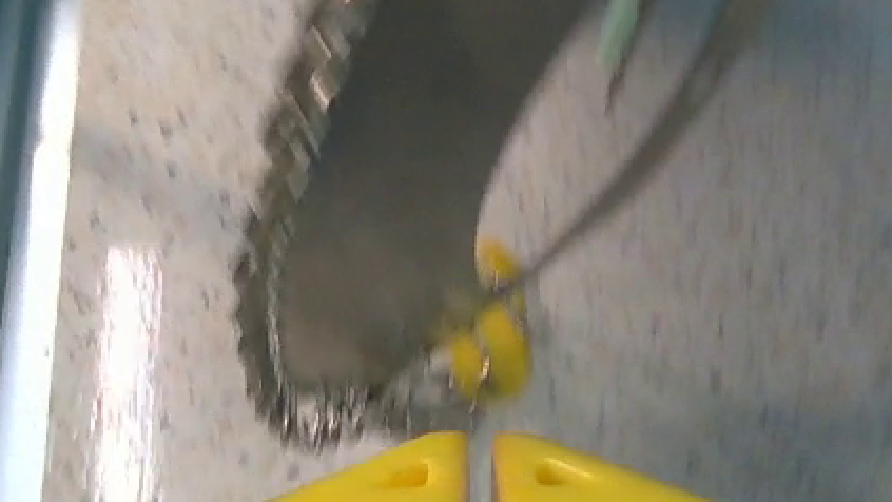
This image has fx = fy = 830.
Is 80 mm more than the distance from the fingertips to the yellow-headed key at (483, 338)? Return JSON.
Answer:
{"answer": false}
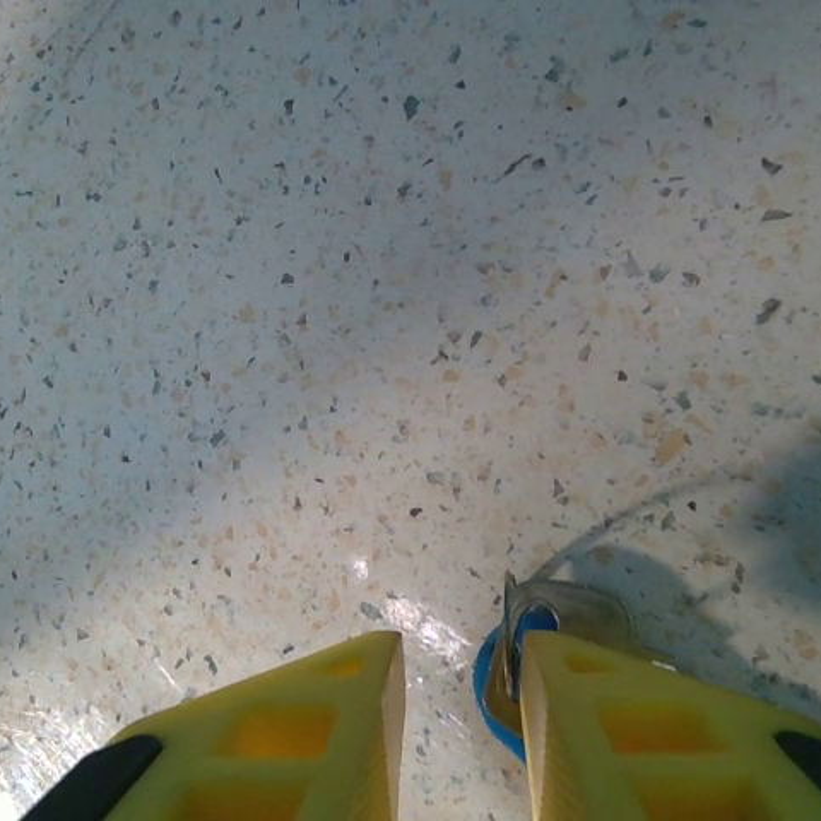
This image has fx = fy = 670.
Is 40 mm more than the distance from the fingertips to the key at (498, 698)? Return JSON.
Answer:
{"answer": true}
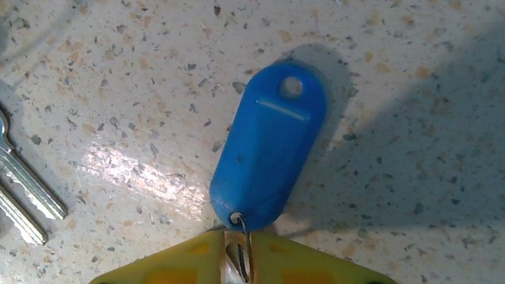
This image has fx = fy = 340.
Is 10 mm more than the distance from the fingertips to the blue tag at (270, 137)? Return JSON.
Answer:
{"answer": false}
